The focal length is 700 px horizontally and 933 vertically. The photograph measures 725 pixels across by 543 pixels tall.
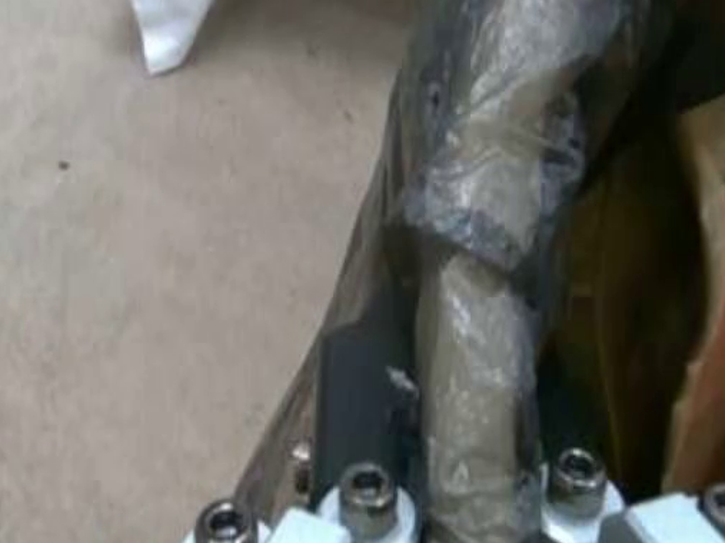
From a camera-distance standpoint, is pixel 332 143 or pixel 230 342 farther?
pixel 332 143

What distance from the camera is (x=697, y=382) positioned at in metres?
0.170

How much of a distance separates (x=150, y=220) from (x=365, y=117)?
240 millimetres

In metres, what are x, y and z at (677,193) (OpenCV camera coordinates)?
(0.074, -0.014, 0.169)

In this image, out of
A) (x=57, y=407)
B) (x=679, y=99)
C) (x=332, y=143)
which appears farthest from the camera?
(x=332, y=143)

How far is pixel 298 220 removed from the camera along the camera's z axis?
687mm

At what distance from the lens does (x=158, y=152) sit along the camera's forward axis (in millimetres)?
754

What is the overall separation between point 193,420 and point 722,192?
48.9 centimetres

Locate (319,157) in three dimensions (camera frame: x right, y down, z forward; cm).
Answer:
(-4.6, -8.8, 73.2)

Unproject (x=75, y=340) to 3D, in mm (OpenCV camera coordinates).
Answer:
(-265, 48, 630)

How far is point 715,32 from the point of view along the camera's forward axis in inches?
6.11

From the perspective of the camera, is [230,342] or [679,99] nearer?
[679,99]

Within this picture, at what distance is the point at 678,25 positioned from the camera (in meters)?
0.150

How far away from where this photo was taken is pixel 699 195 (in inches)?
6.31

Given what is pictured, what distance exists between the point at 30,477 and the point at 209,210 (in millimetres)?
255

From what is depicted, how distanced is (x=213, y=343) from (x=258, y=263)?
77 mm

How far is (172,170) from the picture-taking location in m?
0.738

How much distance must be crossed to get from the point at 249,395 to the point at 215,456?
0.162ft

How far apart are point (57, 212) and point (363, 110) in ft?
1.092

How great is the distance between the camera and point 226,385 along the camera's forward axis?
1.946 ft

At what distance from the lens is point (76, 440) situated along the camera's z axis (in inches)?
22.70

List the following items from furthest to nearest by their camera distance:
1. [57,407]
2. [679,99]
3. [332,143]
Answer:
[332,143]
[57,407]
[679,99]

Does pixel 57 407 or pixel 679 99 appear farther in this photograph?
pixel 57 407
